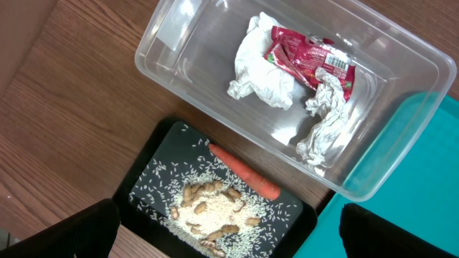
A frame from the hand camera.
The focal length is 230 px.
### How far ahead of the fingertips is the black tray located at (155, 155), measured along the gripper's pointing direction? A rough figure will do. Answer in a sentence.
Projected onto the approach axis, the distance from the fingertips to the black tray located at (155, 155) comes to 25 cm.

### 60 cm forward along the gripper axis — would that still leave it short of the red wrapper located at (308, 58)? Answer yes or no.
no

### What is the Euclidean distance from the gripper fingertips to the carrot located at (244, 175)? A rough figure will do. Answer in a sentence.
The distance separating the carrot located at (244, 175) from the fingertips is 25 cm.

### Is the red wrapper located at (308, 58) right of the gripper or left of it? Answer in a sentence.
For alignment with the red wrapper located at (308, 58), the direction of travel is right.

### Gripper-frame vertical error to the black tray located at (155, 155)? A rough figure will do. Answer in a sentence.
The up/down offset of the black tray located at (155, 155) from the tool axis, in gripper coordinates, is 13 cm down.

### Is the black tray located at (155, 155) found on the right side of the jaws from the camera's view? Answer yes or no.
no

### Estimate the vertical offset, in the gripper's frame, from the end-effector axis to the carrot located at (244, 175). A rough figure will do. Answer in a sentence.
The up/down move of the end effector in its own frame that lines it up with the carrot located at (244, 175) is 14 cm down.

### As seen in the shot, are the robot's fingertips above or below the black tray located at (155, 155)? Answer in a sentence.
In the shot, the robot's fingertips are below the black tray located at (155, 155).

